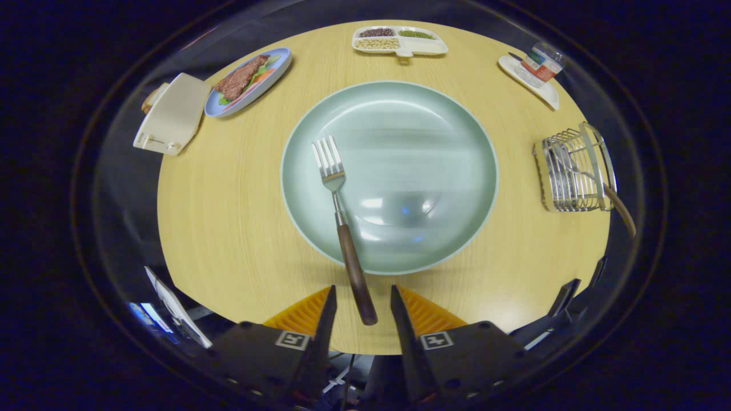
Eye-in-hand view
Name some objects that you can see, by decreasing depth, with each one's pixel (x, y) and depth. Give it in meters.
1. fork with wooden handle: [328, 158]; 0.164 m
2. light green plate: [420, 184]; 0.157 m

